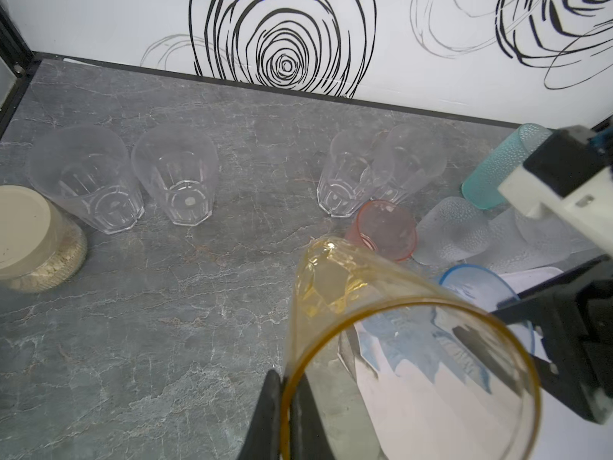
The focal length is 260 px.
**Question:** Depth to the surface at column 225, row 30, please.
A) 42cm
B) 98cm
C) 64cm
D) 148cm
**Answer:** A) 42cm

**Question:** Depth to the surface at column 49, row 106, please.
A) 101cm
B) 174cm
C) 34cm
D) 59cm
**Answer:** C) 34cm

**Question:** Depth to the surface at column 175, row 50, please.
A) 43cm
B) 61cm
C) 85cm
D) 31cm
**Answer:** A) 43cm

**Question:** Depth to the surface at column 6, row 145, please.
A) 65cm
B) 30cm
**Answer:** B) 30cm

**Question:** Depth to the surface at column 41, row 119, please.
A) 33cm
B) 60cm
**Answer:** A) 33cm

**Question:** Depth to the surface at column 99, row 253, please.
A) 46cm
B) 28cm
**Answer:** B) 28cm

